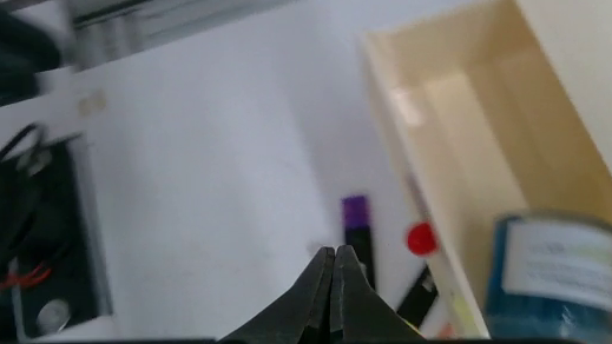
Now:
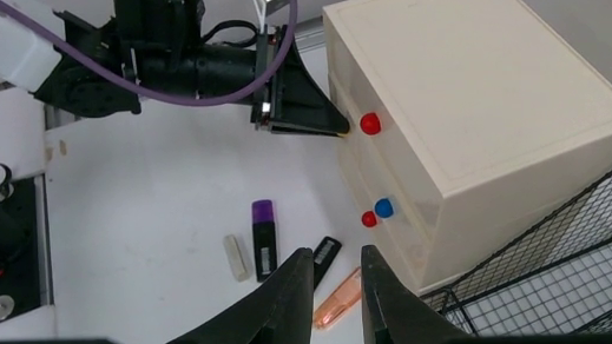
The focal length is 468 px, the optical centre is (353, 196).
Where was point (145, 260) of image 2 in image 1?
[215, 265]
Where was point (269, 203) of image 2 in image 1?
[362, 200]
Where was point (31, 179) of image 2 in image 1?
[66, 144]
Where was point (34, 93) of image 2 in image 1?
moved
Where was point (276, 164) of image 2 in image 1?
[369, 140]
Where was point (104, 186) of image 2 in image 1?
[156, 158]
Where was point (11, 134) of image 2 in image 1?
hidden
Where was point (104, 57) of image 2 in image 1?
moved
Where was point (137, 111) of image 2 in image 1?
moved
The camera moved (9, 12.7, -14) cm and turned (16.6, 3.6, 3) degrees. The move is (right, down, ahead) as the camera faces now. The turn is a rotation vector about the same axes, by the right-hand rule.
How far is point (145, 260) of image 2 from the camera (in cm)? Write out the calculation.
In image 1: (215, 265)
Lens distortion: small
With the camera's turn undone = (215, 265) rotated by (-16.6, -3.6, -3) degrees = (175, 427)
Disparity in y = 427 - 260 = 167 px
Pixels from centre = 427 - 196 = 231 px
Depth = (focal length * move down - pixels from centre * move ahead) / disparity = (468 * 12.7 - 231 * (-14)) / 167 = (5943.6 - (-3234)) / 167 = 9177.6 / 167 = 55.0 cm
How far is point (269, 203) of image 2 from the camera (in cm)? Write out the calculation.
In image 1: (362, 200)
Lens distortion: small
With the camera's turn undone = (362, 200) rotated by (-16.6, -3.6, -3) degrees = (336, 340)
Disparity in y = 340 - 203 = 137 px
Pixels from centre = 340 - 196 = 144 px
Depth = (focal length * move down - pixels from centre * move ahead) / disparity = (468 * 12.7 - 144 * (-14)) / 137 = (5943.6 - (-2016)) / 137 = 7959.6 / 137 = 58.1 cm
